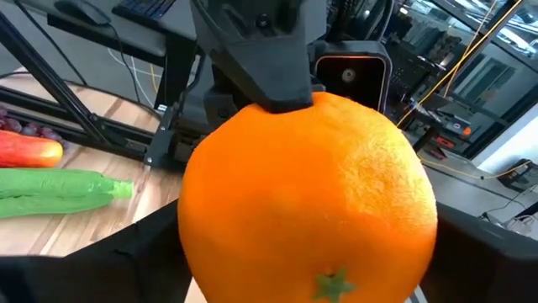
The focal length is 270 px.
the red pepper at (30, 151) distance from lens (cm) = 38.0
left or right the red pepper at (30, 151) = left
